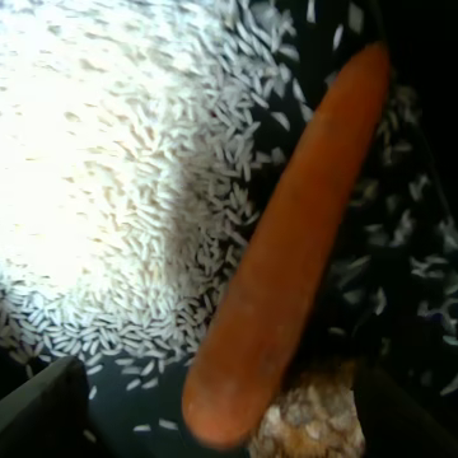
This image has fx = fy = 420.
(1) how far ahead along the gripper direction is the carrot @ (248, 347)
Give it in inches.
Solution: 1.1 in
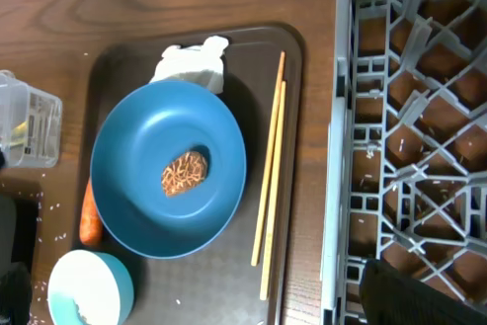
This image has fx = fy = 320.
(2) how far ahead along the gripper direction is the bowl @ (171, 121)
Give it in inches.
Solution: 12.8 in
